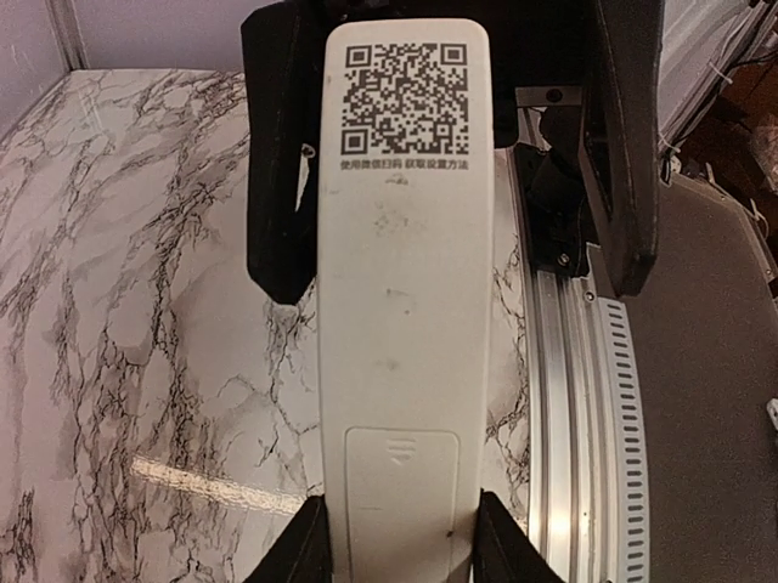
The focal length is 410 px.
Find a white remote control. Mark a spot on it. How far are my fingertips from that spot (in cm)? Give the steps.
Where the fingertips would meet: at (400, 513), depth ≈ 9.3 cm
White remote control: at (406, 164), depth ≈ 7.6 cm
Ahead = object depth − fingertip depth = 7.6 − 9.3 = -1.7 cm
Right of the fingertips ≈ 0.1 cm
Down from the fingertips ≈ -7.9 cm
Distance = √(ahead² + right² + down²) = √((-1.7)² + 0.1² + (-7.9)²) = 8.1 cm
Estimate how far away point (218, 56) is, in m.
0.499
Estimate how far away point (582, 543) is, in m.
0.265
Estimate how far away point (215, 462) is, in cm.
25.5
